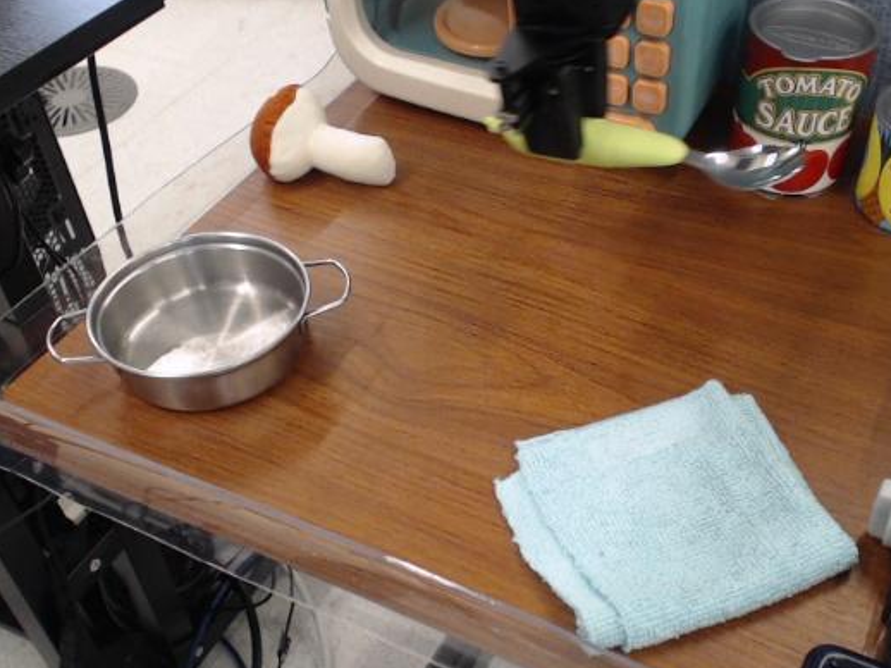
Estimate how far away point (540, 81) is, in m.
0.45
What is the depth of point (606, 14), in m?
0.42
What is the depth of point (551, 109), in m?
0.45
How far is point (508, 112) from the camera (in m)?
0.44
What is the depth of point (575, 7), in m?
0.43
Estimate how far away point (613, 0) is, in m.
0.42
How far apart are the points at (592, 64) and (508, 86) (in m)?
0.07
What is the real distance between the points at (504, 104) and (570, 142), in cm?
4.3
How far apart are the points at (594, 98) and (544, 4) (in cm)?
7.2
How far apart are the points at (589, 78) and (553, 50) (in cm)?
6.1
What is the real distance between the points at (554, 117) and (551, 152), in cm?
2.1
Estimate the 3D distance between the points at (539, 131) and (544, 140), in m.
0.005
